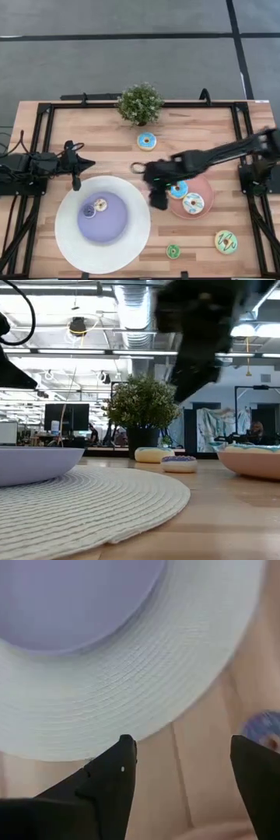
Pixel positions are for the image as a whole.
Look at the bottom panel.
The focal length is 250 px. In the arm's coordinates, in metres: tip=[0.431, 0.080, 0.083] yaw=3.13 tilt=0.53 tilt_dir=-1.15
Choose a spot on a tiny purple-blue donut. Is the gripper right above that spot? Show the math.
Tiny purple-blue donut: at (276, 735)
Where the gripper would land: (202, 738)
Error right in the picture: about 0.052 m
Error up in the picture: about 0.003 m
Picture right, in the arm's axes = (cos(yaw), sin(yaw)) = (cos(3.13), sin(3.13)) = (-1.000, 0.012)
Picture up, in the arm's axes = (-sin(yaw), cos(yaw)) = (-0.012, -1.000)
Move = error right * picture right + error up * picture up = 0.052 * (-1.000, 0.012) + 0.003 * (-0.012, -1.000) = (-0.052, -0.002) m
Goal = tip + move = (0.431, 0.080) + (-0.052, -0.002) = (0.379, 0.078) m
Distance to move = sqrt((-0.052)^2 + (-0.002)^2) = 0.052 m
Lined up (within 0.02 m)? 0.052 >= 0.02, so no
